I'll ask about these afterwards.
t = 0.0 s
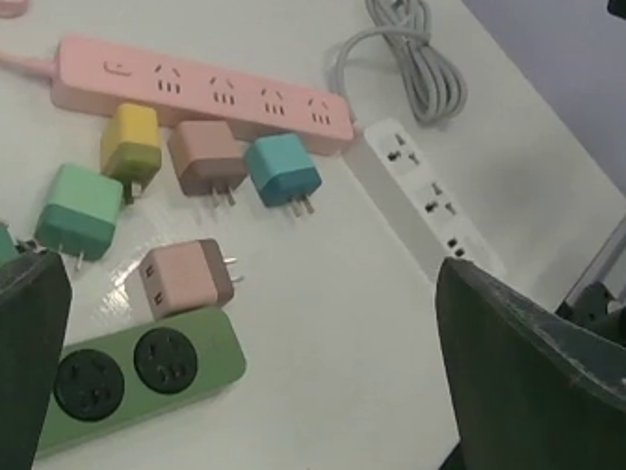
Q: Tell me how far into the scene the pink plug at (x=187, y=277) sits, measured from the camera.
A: About 16.8 inches
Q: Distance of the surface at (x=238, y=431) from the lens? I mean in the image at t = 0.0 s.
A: About 16.9 inches
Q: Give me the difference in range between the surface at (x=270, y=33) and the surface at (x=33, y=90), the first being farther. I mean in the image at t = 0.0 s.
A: About 6.0 inches
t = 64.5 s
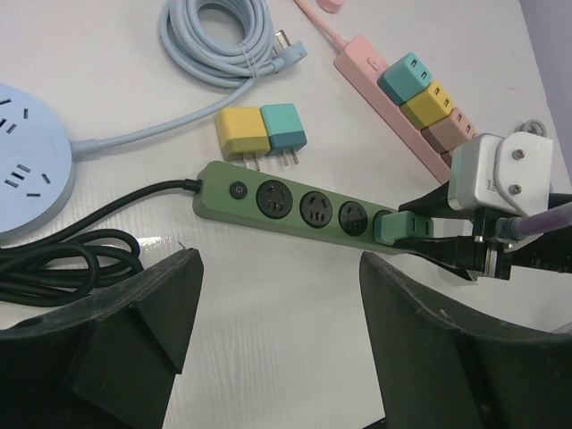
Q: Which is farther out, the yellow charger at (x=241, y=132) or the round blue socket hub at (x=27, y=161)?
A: The yellow charger
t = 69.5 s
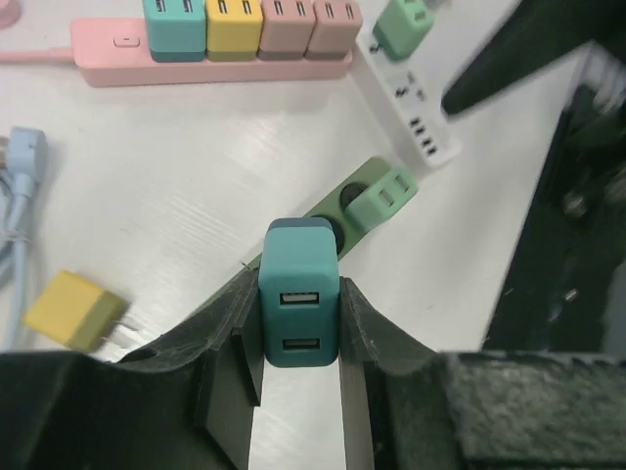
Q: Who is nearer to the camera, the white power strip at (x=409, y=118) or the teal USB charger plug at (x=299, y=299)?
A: The teal USB charger plug
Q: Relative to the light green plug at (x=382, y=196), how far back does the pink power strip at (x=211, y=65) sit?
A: About 1.8 inches
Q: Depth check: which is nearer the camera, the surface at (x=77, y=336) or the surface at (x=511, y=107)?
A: The surface at (x=77, y=336)
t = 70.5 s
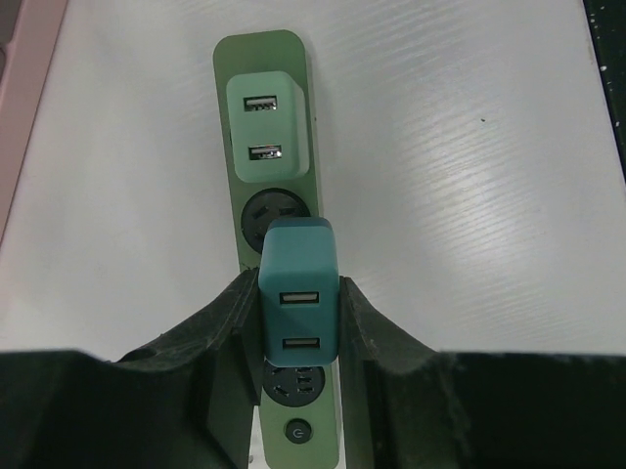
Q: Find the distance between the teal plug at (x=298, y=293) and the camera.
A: About 4.8 inches
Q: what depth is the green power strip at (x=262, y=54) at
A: About 7.1 inches
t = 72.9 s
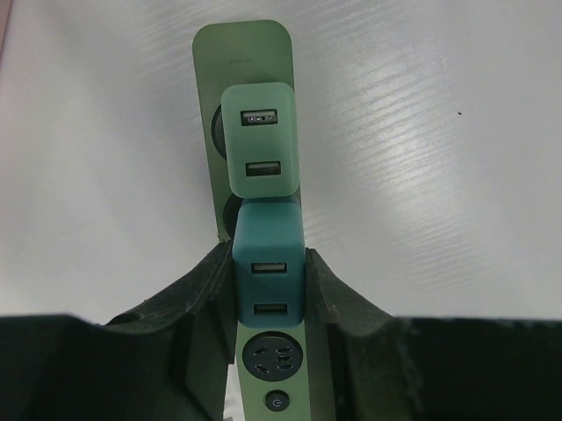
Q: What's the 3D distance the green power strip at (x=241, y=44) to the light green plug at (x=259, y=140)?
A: About 2.4 inches
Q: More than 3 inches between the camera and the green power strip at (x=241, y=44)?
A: Yes
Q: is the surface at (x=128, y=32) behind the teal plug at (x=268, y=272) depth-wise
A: Yes
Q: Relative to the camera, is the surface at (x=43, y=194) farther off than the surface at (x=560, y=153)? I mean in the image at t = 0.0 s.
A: No
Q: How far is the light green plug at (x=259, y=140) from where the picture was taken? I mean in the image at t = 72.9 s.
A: About 4.6 inches
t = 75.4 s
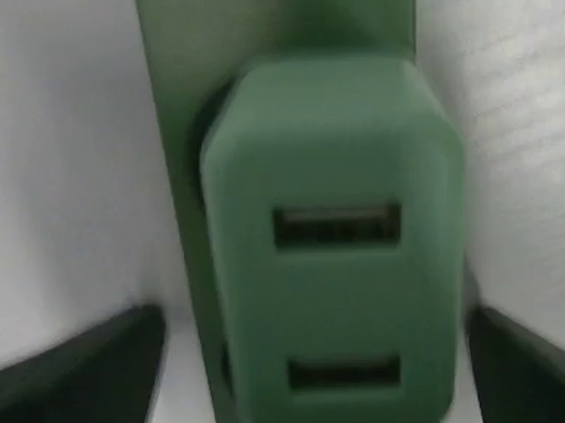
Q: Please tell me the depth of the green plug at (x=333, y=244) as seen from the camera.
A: About 2.4 inches
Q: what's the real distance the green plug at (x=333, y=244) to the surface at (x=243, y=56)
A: About 1.9 inches
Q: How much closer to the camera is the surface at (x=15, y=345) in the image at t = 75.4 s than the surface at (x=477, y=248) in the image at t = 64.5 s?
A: 2.7 inches
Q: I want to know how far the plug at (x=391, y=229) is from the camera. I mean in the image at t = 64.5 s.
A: About 13.6 inches
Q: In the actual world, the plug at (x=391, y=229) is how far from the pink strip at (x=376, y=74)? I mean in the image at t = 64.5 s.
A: About 7.9 inches
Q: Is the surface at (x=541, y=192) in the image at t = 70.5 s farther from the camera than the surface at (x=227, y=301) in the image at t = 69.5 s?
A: Yes
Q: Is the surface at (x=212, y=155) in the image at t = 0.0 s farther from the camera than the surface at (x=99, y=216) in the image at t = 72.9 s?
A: Yes
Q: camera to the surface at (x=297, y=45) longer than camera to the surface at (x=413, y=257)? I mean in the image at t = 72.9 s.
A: No
